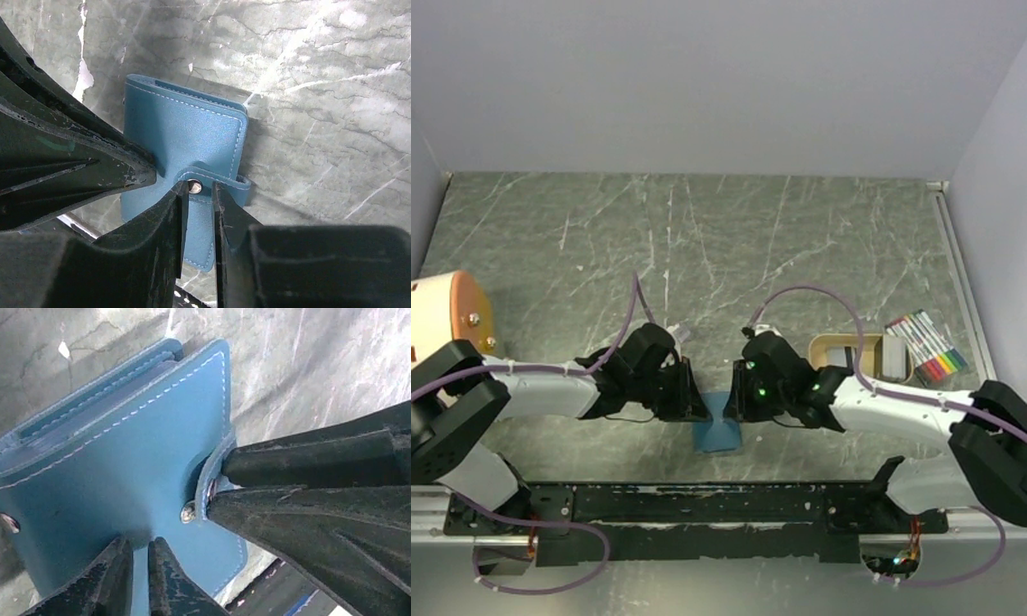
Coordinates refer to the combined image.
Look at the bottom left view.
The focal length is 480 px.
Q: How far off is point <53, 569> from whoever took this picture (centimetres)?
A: 12.5 centimetres
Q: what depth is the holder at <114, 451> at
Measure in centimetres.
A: 12.4 centimetres
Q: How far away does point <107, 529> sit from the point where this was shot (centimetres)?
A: 13.4 centimetres
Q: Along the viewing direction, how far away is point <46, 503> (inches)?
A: 4.5 inches
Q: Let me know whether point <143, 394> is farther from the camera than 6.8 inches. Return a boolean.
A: false
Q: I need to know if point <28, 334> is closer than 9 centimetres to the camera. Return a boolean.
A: false
